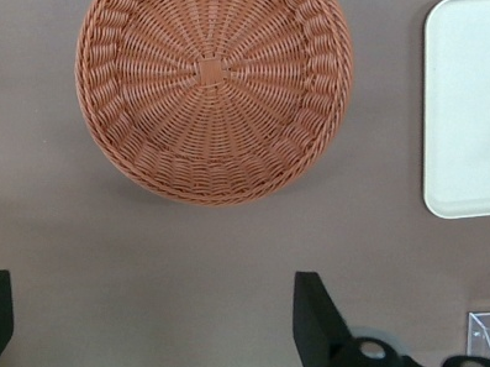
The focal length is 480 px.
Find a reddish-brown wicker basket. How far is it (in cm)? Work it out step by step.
Pixel: (215, 62)
Edge pixels: (77, 66), (351, 66)
Apparent size = 351 - 77 = 274 px
Actual size ≈ 28.7 cm
Distance = focal length × actual size / apparent size = 480 × 28.7 / 274 = 50.3 cm
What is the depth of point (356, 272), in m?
0.61
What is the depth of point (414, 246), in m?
0.60
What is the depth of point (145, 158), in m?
0.55
